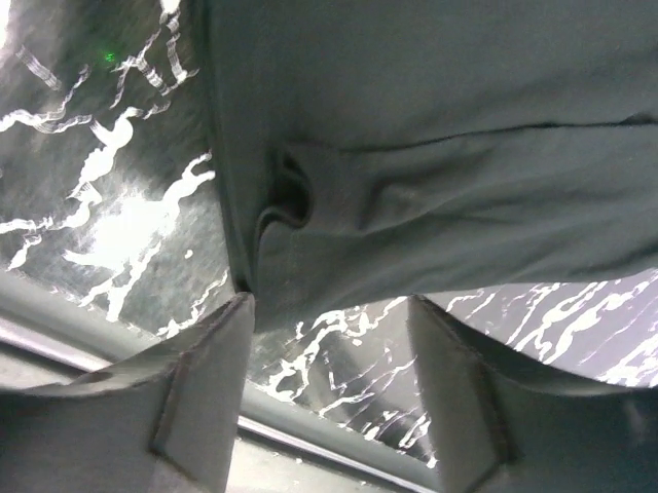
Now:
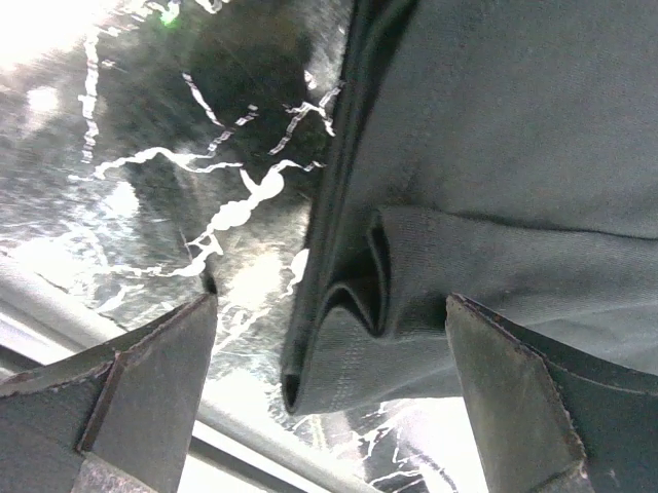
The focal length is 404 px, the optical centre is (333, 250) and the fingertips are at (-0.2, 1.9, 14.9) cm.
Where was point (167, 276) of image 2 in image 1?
[57, 229]
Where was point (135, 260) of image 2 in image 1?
[26, 218]
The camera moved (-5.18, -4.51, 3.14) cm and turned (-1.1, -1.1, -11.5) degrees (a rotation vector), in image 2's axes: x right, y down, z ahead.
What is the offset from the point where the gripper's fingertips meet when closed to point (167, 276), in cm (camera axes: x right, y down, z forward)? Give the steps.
Same point in image 1: (57, 229)
Lens distortion: small
With the camera's turn undone = (57, 229) rotated by (1.1, 1.1, 11.5) degrees = (78, 168)
Shift in y = 168 - 276 = -108 px
Pixels from centre = 168 - 250 = -82 px
Depth = (focal length * move down - pixels from centre * move ahead) / shift = (404 * (-4.51) - (-82) * 3.14) / (-108) = (-1822.04 - (-257.48)) / (-108) = -1564.56 / (-108) = 14.5 cm
Right of the camera = (x - centre x) * depth / focal length = (167 - 333) * 14.5 / 404 = -6.0 cm
Down from the camera = (y - centre y) * depth / focal length = (276 - 250) * 14.5 / 404 = 0.9 cm
Offset = (right, down, depth) - fingertips = (-6.0, 0.9, 14.5) - (-0.2, 1.9, 14.9) = (-5.8, -1.0, -0.4) cm
Between the fingers? no
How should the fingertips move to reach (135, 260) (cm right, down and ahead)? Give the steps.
Same point in image 1: (26, 218)
Lens distortion: small
With the camera's turn undone = (26, 218) rotated by (1.1, 1.1, 11.5) degrees = (50, 152)
Shift in y = 152 - 260 = -108 px
Pixels from centre = 152 - 250 = -98 px
Depth = (focal length * move down - pixels from centre * move ahead) / shift = (404 * (-4.51) - (-98) * 3.14) / (-108) = (-1822.04 - (-307.72)) / (-108) = -1514.32 / (-108) = 14.0 cm
Right of the camera = (x - centre x) * depth / focal length = (135 - 333) * 14.0 / 404 = -6.9 cm
Down from the camera = (y - centre y) * depth / focal length = (260 - 250) * 14.0 / 404 = 0.3 cm
Offset = (right, down, depth) - fingertips = (-6.9, 0.3, 14.0) - (-0.2, 1.9, 14.9) = (-6.7, -1.6, -0.9) cm
Between the fingers? no
